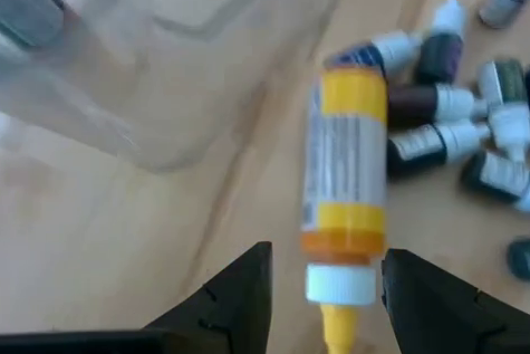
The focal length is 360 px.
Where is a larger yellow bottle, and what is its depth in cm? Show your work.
Position in the image: (346, 160)
Edge pixels: (304, 217), (384, 218)
Size in pixels = sqrt((384 - 304)^2 + (218 - 217)^2) = 80 px
True size ≈ 3.2 cm
Depth = focal length * true size / size in pixels = 360 * 3.2 / 80 = 14.4 cm
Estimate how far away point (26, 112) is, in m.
0.183
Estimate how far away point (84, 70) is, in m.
0.187
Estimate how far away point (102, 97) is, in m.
0.184
